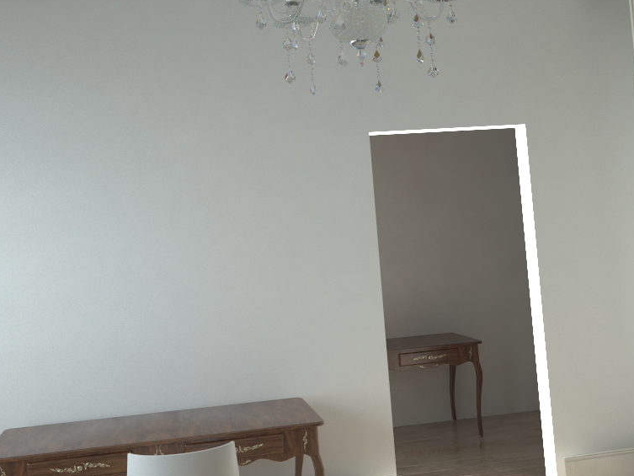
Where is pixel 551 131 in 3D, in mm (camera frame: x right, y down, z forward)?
(1308, -596, 4236)

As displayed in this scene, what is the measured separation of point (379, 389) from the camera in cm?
400

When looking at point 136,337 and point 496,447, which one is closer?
point 136,337

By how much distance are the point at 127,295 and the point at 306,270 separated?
0.92 metres

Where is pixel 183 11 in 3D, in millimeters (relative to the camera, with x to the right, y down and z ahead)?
(-696, -1179, 3808)

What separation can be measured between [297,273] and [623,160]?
6.51ft

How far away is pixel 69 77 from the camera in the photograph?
3.68 metres

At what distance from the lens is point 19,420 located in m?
3.61

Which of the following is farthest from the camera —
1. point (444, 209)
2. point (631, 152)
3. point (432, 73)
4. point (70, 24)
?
point (444, 209)

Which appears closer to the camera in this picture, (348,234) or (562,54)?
(348,234)

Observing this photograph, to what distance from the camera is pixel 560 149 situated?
13.9ft

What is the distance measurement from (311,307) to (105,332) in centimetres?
106

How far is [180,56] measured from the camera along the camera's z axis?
3803 mm

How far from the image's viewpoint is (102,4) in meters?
3.72

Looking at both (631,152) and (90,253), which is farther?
(631,152)

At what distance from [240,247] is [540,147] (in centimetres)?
177

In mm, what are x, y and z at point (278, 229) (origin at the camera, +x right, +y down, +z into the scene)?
(-203, -45, 3900)

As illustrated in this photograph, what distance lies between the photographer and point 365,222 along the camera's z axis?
13.1 ft

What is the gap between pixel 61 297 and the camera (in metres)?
3.66

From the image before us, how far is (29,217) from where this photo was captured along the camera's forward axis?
3.63 metres

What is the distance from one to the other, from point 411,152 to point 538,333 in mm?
1982

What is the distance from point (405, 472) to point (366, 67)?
2.43m

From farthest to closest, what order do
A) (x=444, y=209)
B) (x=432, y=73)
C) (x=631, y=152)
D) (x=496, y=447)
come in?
1. (x=444, y=209)
2. (x=496, y=447)
3. (x=631, y=152)
4. (x=432, y=73)
